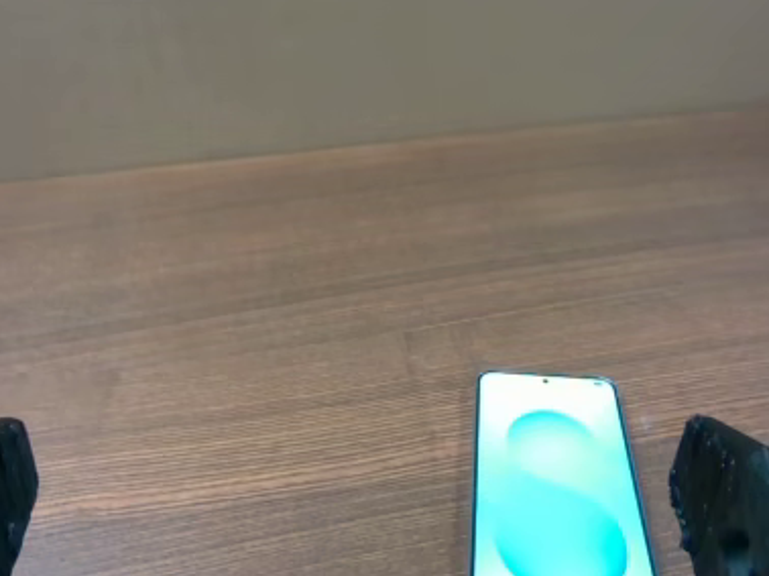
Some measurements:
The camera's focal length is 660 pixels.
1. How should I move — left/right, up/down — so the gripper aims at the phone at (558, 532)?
8.1 centimetres right; 15.7 centimetres down.
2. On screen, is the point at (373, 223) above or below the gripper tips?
Above.
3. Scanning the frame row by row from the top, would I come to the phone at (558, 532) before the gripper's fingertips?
No.
